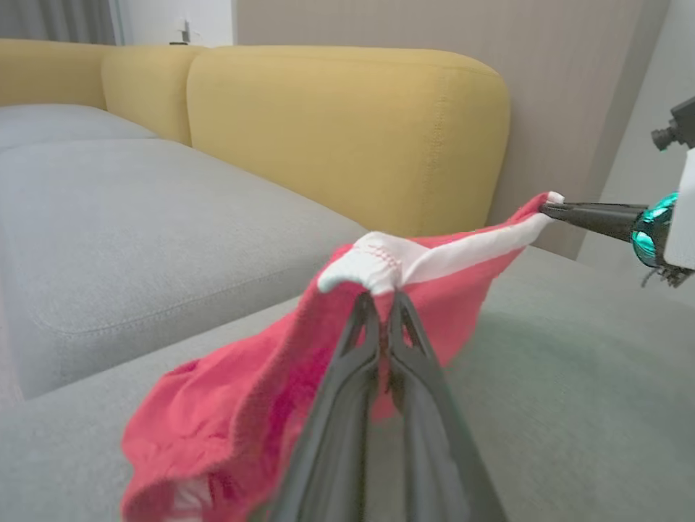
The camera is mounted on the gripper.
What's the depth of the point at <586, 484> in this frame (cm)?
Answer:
21.5 centimeters.
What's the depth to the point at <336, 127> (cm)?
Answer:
81.8 centimeters.
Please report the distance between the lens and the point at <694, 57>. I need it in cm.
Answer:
71.0 centimeters.
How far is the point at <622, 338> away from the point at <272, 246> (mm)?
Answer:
511 millimeters.
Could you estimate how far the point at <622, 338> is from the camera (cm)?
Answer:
37.2 centimeters.
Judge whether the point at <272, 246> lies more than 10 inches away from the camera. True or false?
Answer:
True.
